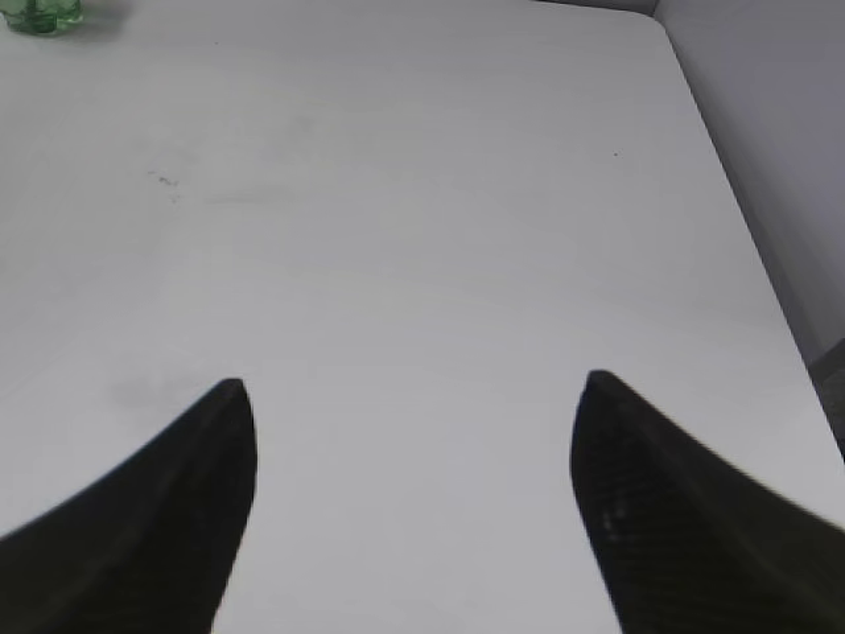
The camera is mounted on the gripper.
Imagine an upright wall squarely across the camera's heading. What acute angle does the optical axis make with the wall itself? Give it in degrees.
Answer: 36 deg
